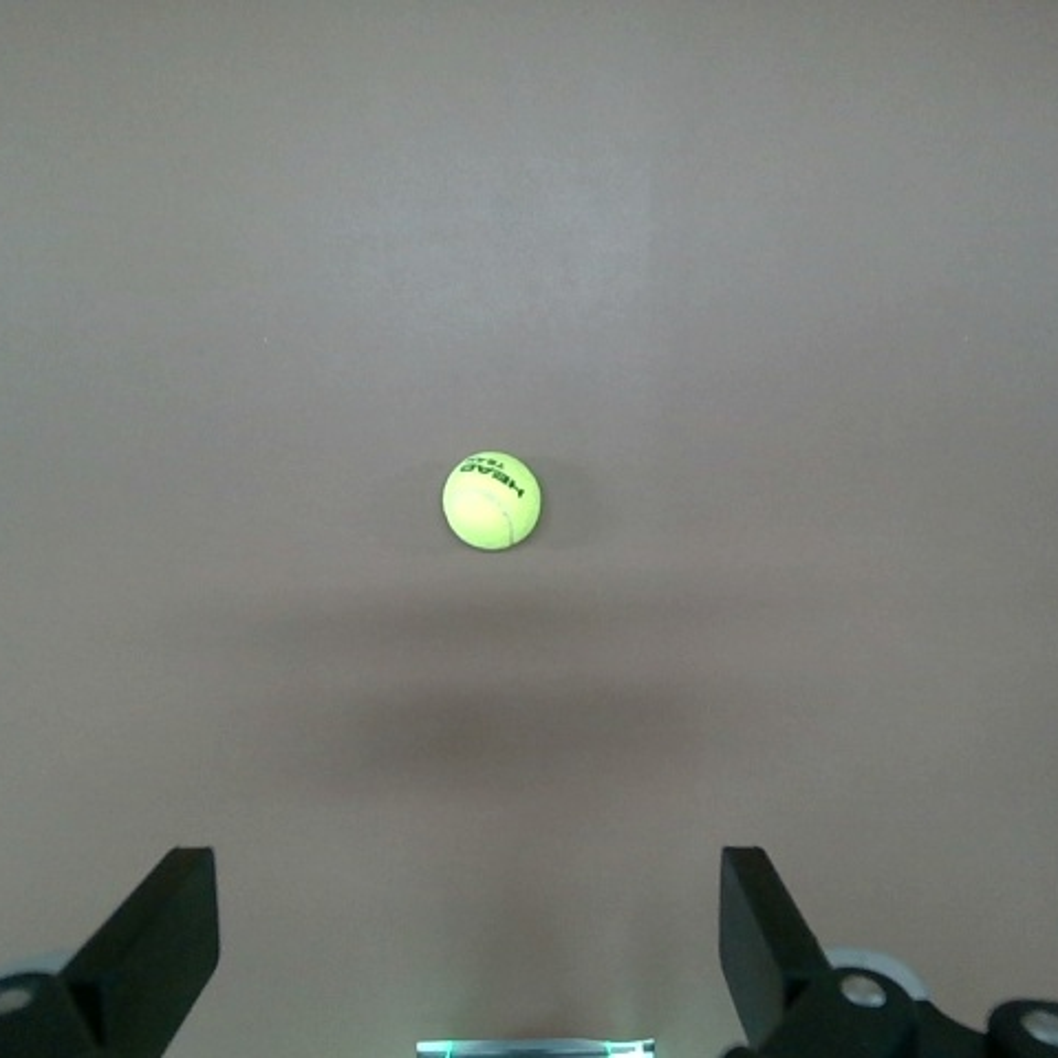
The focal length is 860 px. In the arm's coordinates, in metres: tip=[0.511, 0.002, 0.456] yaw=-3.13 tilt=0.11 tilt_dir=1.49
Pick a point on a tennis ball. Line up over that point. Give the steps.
Tennis ball: pixel (490, 497)
Where the gripper would land: (515, 509)
Offset right in the image ≈ -0.016 m
Offset up in the image ≈ 0.008 m
Image right, in the arm's axes = (cos(yaw), sin(yaw)) = (cos(-3.13), sin(-3.13)) = (-1.000, -0.012)
Image up, in the arm's axes = (-sin(yaw), cos(yaw)) = (0.012, -1.000)
Move = offset right × image right + offset up × image up = -0.016 × (-1.000, -0.012) + 0.008 × (0.012, -1.000) = (0.016, -0.008) m
Target = tip + move = (0.511, 0.002) + (0.016, -0.008) = (0.527, -0.006) m
Distance to move = √(0.016² + (-0.008)²) = 0.018 m
Lined up before the move (within 0.02 m)? 0.018 < 0.02, so yes
